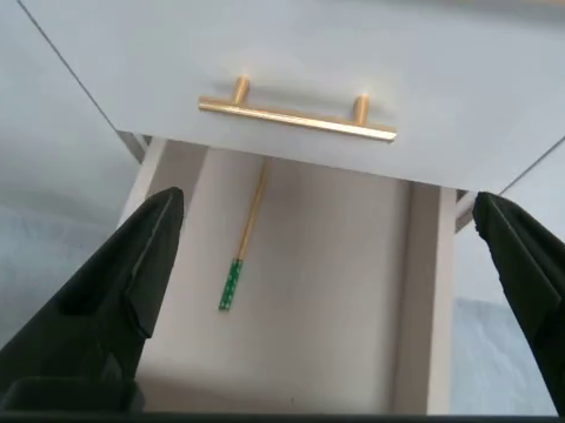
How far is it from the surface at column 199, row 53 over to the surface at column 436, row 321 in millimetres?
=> That's roughly 292 mm.
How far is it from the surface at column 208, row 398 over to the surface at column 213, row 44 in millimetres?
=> That's roughly 391 mm.
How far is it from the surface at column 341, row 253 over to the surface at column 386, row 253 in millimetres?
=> That's roughly 57 mm.
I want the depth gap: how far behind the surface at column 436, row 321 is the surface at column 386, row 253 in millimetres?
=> by 145 mm
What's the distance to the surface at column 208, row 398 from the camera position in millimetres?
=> Approximately 455 mm.
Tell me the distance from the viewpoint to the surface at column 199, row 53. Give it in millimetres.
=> Approximately 249 mm.
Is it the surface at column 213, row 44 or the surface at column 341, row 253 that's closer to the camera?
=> The surface at column 213, row 44, by the look of it.
